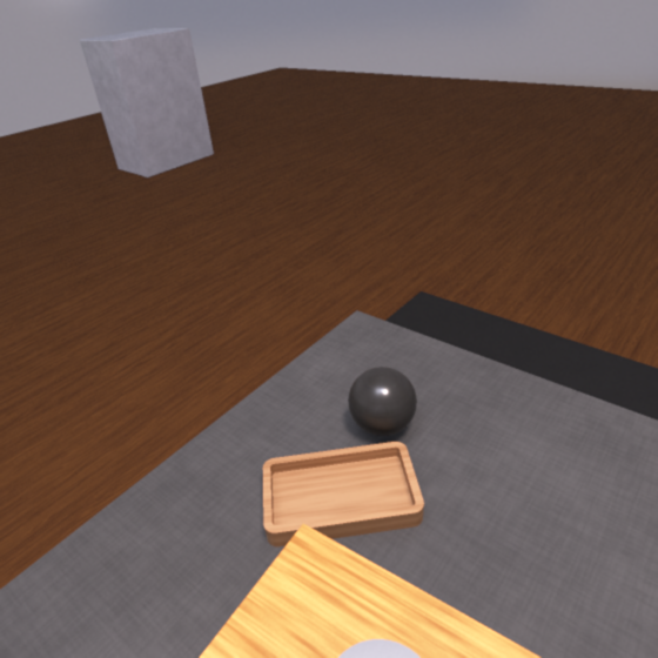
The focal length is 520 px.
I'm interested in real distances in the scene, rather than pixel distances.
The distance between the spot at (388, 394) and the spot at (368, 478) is 50 mm.
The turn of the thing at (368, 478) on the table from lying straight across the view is 7 deg.
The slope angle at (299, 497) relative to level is 0 deg.
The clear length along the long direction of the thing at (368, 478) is 76 mm.
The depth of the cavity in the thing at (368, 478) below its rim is 8 mm.
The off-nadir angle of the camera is 55 deg.
